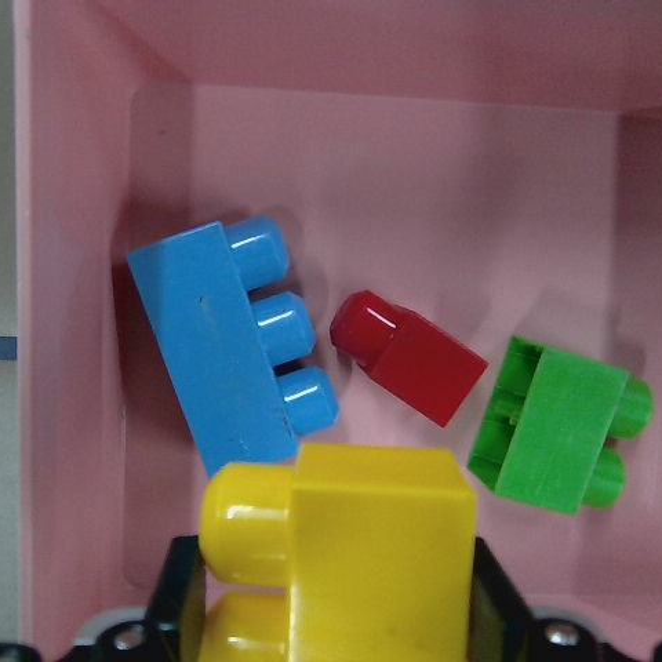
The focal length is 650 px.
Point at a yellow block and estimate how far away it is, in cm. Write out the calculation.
Location: (363, 530)
Endpoints: (203, 553), (472, 553)
Size in the image = 472 - 203 = 269 px
Actual size ≈ 5.7 cm
Depth = focal length · actual size / size in the image = 650 · 5.7 / 269 = 13.8 cm
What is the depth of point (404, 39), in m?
0.204
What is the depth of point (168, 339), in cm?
23.9
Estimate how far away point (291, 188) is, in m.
0.263
